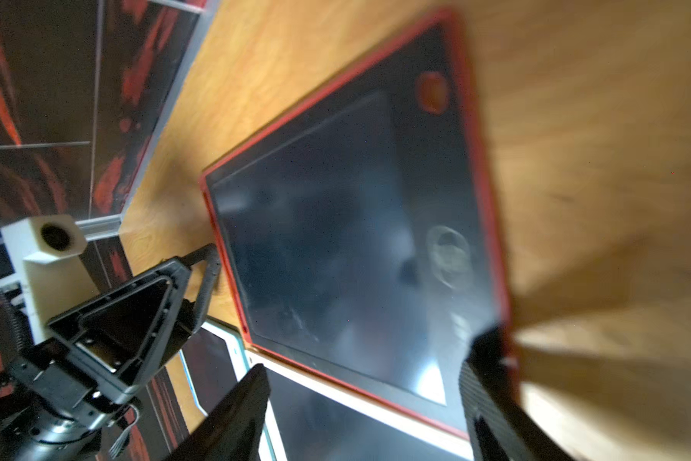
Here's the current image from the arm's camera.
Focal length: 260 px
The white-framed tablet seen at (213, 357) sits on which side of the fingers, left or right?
left
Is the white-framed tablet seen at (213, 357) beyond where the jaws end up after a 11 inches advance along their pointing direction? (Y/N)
N
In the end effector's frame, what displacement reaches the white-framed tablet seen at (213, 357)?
left: 6.8 inches, down: 7.1 inches, forward: 6.0 inches
